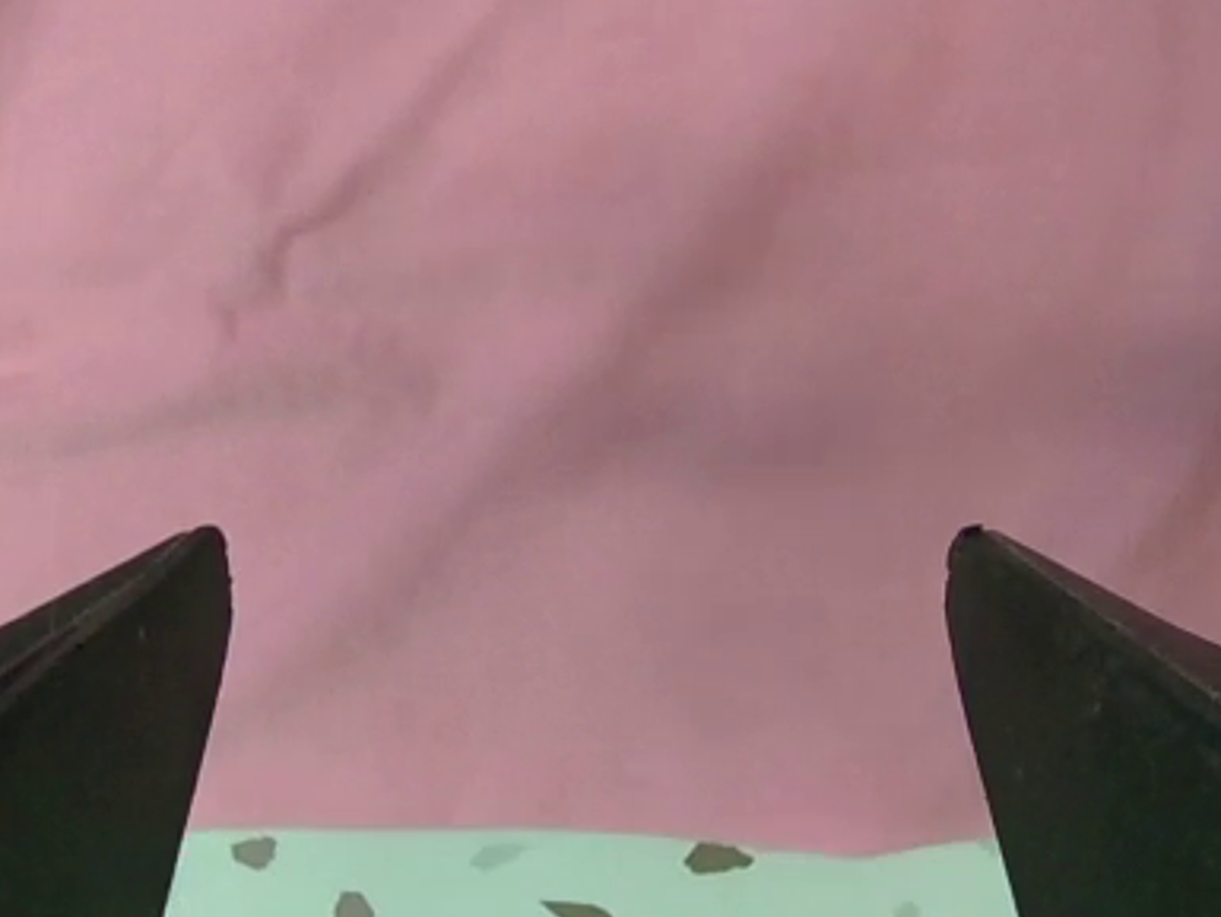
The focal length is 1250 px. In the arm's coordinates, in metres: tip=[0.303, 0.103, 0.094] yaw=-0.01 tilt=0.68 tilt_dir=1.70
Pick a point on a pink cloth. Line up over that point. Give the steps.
Pink cloth: pixel (594, 138)
Spot straight below the gripper: (638, 418)
Error right in the picture ≈ -0.009 m
Error up in the picture ≈ 0.051 m
Picture right, in the arm's axes = (cos(yaw), sin(yaw)) = (cos(-0.01), sin(-0.01)) = (1.000, -0.010)
Picture up, in the arm's axes = (-sin(yaw), cos(yaw)) = (0.010, 1.000)
Move = error right · picture right + error up · picture up = -0.009 · (1.000, -0.010) + 0.051 · (0.010, 1.000) = (-0.008, 0.051) m
Target = tip + move = (0.303, 0.103) + (-0.008, 0.051) = (0.295, 0.154) m
Distance to move = √((-0.008)² + 0.051²) = 0.052 m
Lined up already (within 0.02 m)? 0.052 ≥ 0.02, so no
